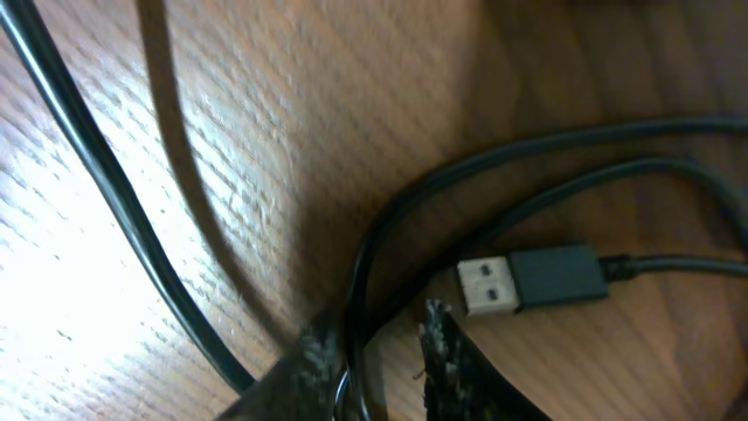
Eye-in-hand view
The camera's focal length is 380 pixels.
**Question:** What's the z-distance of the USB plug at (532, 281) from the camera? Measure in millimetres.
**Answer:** 97

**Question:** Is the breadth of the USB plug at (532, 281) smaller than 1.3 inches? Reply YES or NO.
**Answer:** YES

